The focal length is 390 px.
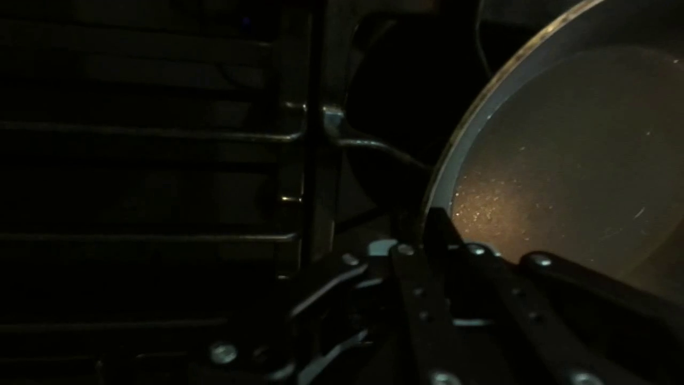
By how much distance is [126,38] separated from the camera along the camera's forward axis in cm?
17.8

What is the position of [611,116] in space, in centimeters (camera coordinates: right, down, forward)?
(11.8, -3.5, 17.4)

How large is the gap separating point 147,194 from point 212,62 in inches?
3.28

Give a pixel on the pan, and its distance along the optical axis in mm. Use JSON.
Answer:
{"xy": [566, 144], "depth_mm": 177}

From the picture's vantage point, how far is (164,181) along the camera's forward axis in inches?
8.44

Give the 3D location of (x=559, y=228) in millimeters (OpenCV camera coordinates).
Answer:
(106, 17, 193)

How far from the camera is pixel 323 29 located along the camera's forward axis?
0.606ft

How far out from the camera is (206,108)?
19.8cm

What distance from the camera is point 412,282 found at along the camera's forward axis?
0.10 m

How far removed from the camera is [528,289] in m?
0.10

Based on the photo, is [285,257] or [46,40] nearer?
[46,40]

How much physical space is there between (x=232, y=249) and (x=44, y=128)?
11.2 cm

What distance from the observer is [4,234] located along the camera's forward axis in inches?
7.21

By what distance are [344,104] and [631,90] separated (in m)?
0.13

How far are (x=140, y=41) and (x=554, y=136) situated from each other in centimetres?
19.1

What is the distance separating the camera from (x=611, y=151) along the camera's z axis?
0.18m

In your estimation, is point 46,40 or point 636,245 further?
point 636,245
